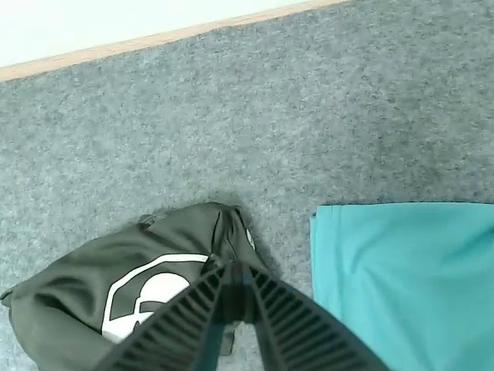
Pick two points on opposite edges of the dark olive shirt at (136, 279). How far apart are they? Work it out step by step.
Real span ~ 18.0 cm
Edges: (23, 348), (242, 216)
Span in pixels = sqrt((242 - 23)**2 + (348 - 216)**2) = 256 px
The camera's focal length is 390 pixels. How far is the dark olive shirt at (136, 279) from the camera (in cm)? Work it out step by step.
Distance = focal length * real span / span in pixels = 390 * 18.0 / 256 = 27.4 cm
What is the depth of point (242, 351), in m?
0.300
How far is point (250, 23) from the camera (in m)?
0.365
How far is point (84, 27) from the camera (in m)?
0.369
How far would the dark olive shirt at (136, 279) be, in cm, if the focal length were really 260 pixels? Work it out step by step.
Distance = focal length * real span / span in pixels = 260 * 18.0 / 256 = 18.3 cm
